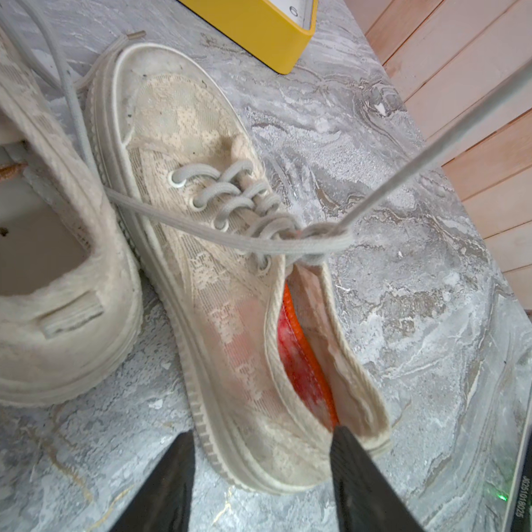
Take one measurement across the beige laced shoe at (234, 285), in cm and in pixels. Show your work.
Actual size ≈ 21.7 cm
Endpoints: (134, 45), (317, 482)
Size in pixels = √((317 − 134)² + (482 − 45)²) = 474 px
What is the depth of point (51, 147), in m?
0.104
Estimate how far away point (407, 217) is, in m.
0.339
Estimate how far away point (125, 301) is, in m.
0.116
